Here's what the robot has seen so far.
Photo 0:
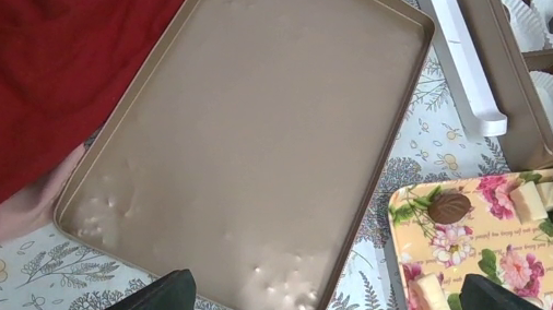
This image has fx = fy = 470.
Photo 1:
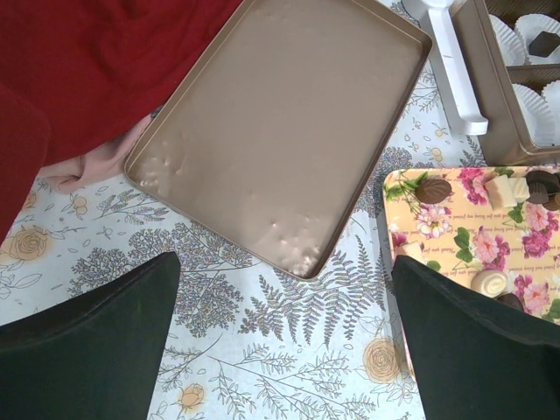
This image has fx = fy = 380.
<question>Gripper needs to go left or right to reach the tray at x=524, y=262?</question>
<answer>Looks like right.</answer>
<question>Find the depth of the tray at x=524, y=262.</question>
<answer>Looks like 400 mm.</answer>
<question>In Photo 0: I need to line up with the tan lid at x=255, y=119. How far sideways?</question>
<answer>Best guess: 65 mm left.</answer>
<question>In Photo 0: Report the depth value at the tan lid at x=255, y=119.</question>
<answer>386 mm, roughly.</answer>
